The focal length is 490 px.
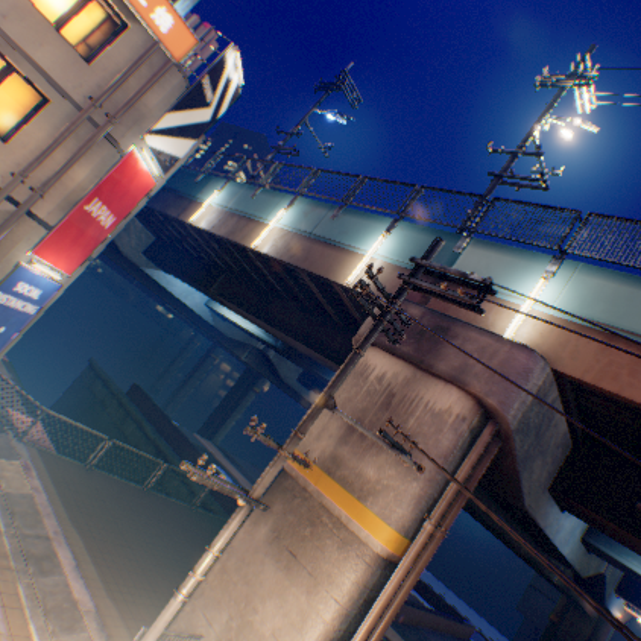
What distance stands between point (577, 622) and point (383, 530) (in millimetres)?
30618

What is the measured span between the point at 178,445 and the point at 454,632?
2198 cm

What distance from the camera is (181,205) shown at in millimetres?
22654

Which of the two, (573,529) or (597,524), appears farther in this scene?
(573,529)

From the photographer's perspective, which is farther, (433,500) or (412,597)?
(412,597)

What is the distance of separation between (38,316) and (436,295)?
14244mm

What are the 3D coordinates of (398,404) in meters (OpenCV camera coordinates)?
(1.63, 1.72, 9.79)

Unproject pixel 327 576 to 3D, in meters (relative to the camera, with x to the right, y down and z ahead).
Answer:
(0.16, 4.57, 8.70)

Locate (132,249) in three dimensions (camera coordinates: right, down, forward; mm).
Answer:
(-10922, -4171, 29842)

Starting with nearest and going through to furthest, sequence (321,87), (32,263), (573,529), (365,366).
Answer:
(365,366) < (573,529) < (32,263) < (321,87)

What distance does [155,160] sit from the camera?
16.7 meters

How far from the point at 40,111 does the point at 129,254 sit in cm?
1696

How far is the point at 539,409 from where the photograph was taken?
30.9 feet

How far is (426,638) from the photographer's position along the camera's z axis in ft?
84.5

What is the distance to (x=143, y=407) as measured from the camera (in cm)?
3043

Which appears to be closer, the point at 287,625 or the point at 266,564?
the point at 287,625

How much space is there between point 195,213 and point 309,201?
6556mm

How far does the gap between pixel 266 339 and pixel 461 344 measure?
64.4 feet

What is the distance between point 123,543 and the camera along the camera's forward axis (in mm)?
13790

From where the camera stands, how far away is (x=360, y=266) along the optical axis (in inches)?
544

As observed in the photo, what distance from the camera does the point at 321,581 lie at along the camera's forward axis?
8.72 m

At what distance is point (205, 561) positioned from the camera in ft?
26.6

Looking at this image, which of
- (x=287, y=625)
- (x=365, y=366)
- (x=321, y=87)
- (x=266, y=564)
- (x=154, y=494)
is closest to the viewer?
(x=287, y=625)
